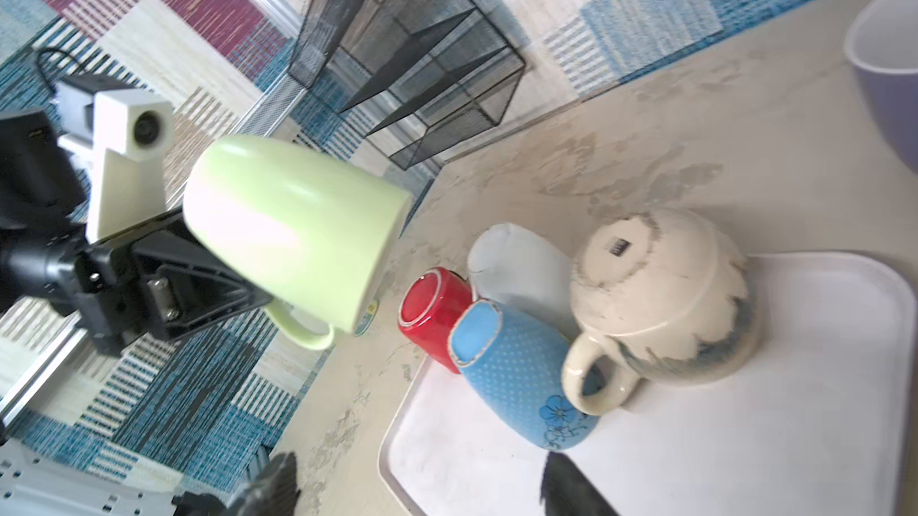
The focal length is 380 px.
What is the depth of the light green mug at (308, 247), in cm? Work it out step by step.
Real span ≈ 11.0 cm
Endpoints: (183, 196), (378, 276)
Apparent span = √((378 − 183)² + (276 − 196)²) = 211 px
Distance = focal length × real span ÷ apparent span = 380 × 11.0 ÷ 211 = 19.8 cm
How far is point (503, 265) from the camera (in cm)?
31.4
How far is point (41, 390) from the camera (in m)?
0.651
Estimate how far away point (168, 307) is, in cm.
25.6
